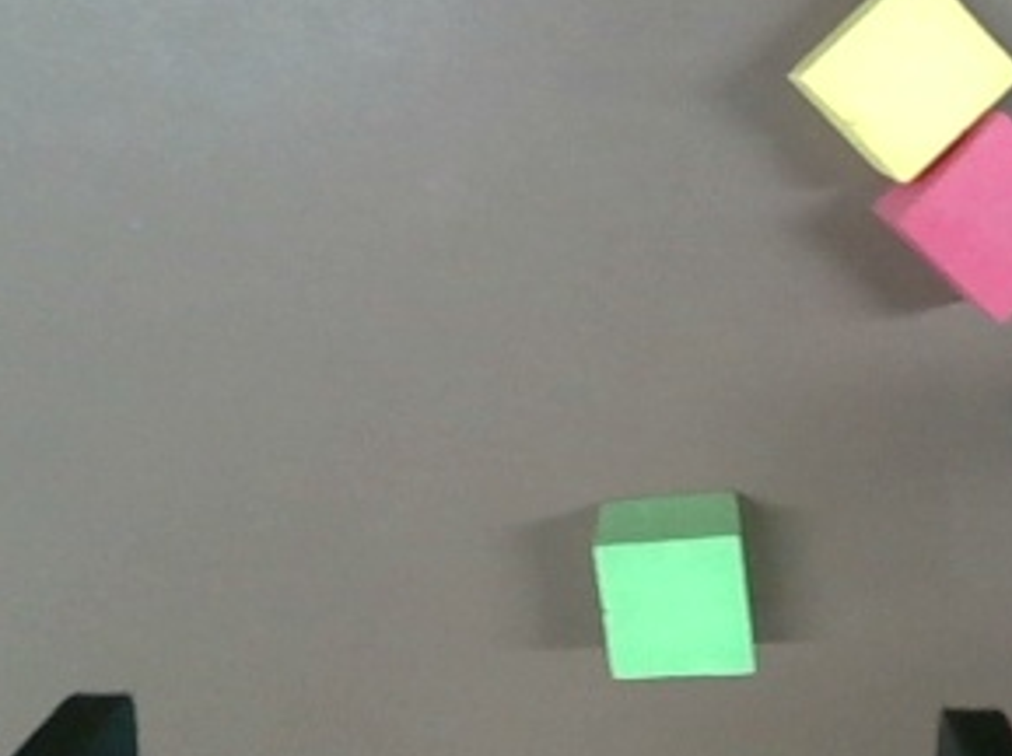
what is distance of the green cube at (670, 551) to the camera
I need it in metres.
0.553m
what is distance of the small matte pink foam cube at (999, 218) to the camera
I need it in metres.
0.530m
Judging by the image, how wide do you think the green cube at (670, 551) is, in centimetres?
5.9cm
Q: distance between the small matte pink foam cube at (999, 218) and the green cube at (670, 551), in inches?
7.4in
